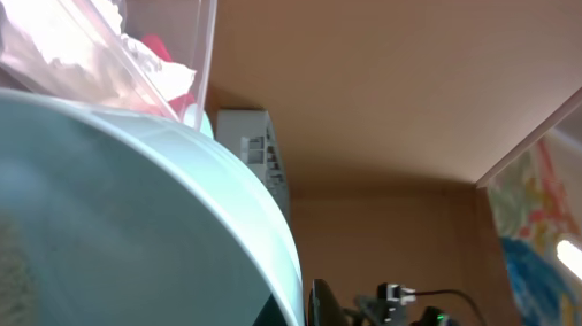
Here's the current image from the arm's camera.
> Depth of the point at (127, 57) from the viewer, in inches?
~9in.
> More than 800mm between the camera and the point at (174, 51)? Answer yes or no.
No.
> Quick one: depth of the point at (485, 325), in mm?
~1034mm.
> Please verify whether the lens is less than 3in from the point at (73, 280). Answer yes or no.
No.
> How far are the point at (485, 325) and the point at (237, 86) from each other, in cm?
~95cm.
